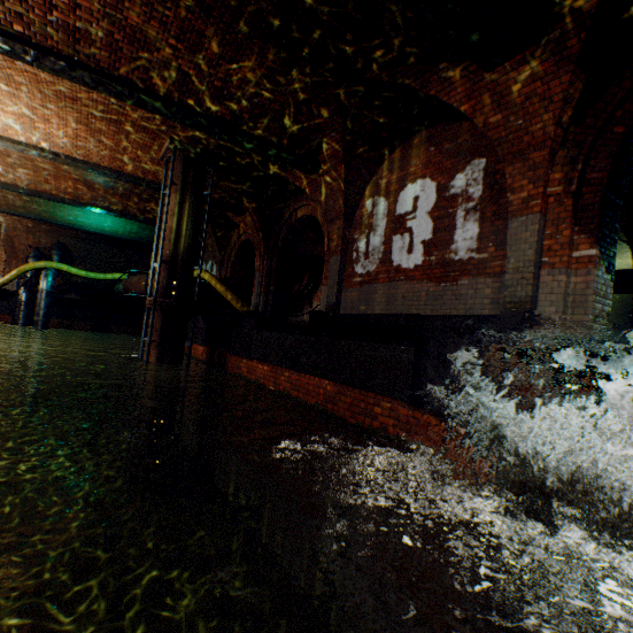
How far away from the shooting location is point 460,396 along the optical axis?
4007 millimetres

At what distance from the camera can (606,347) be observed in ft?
17.2

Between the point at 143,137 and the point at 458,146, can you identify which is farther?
the point at 143,137

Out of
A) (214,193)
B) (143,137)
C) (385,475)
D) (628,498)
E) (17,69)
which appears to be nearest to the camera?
(628,498)

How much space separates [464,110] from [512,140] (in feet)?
3.24

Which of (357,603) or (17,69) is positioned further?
(17,69)

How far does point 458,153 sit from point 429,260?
2121 millimetres

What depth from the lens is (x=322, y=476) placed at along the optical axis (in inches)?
235

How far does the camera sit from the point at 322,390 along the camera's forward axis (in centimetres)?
629

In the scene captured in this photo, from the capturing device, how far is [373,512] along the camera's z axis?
494 cm

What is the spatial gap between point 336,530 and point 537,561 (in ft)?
9.83

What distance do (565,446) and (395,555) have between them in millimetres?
2541

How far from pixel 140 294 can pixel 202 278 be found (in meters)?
2.71

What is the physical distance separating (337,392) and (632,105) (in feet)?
18.7

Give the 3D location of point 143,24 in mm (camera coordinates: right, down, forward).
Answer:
(-2827, -4740, 5978)

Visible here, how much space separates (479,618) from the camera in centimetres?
361

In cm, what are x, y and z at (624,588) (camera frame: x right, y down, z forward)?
(241, 214, 292)

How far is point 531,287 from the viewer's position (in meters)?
5.69

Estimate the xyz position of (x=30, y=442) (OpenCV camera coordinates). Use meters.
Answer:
(-10.99, 4.86, 13.70)

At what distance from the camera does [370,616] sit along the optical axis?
4.75 m

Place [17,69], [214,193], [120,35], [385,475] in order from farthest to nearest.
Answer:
1. [214,193]
2. [17,69]
3. [120,35]
4. [385,475]

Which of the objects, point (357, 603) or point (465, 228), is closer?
point (357, 603)

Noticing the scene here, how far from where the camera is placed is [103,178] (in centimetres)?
1301
